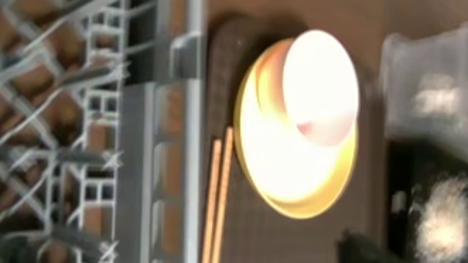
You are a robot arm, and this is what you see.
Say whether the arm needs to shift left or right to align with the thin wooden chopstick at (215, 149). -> Right.
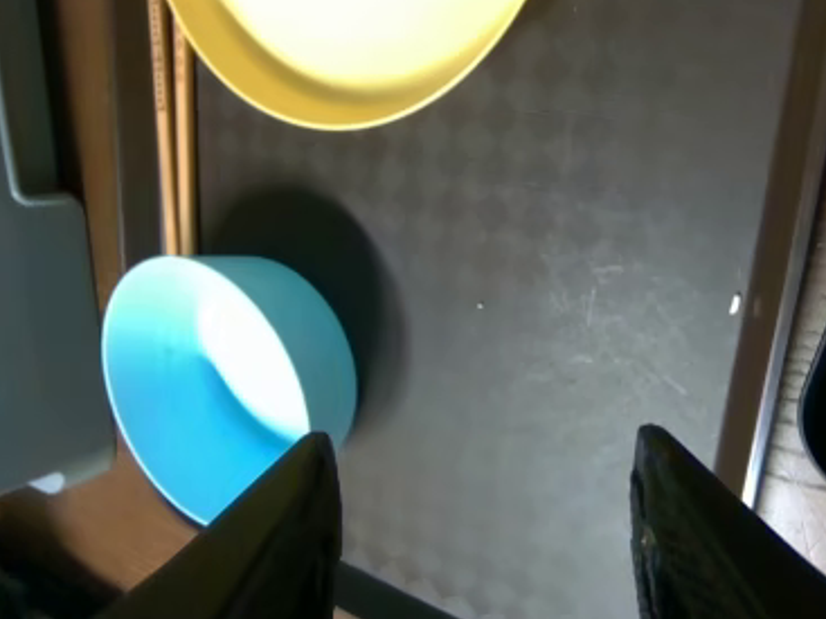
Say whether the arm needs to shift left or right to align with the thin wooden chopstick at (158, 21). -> Left.
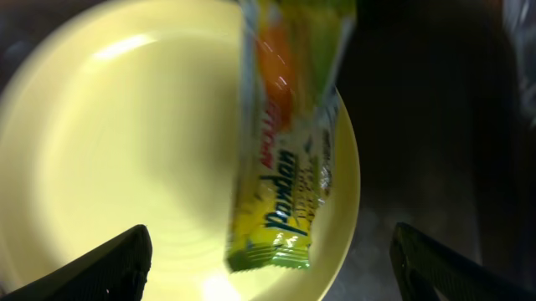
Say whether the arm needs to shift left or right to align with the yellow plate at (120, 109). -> Left.
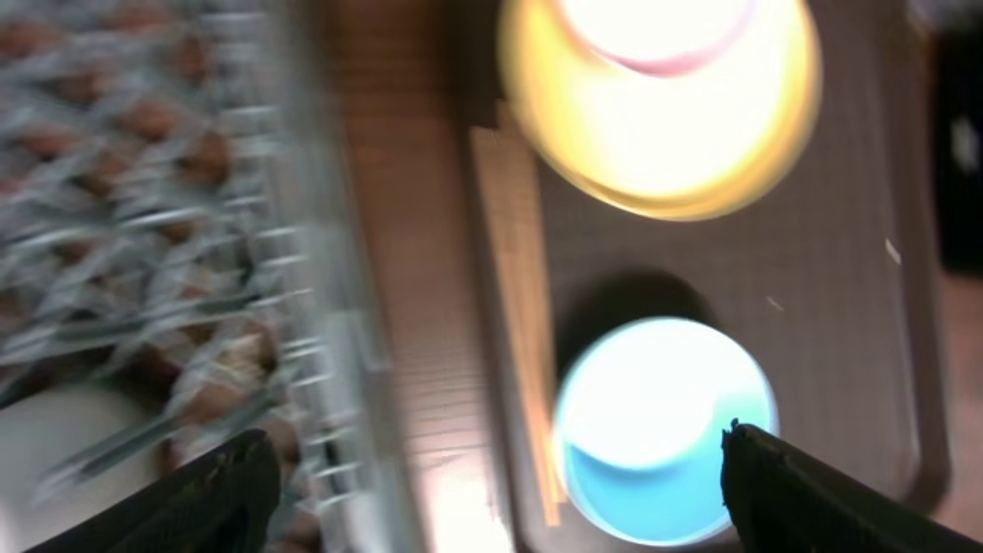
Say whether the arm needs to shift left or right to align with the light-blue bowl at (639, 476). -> Right.
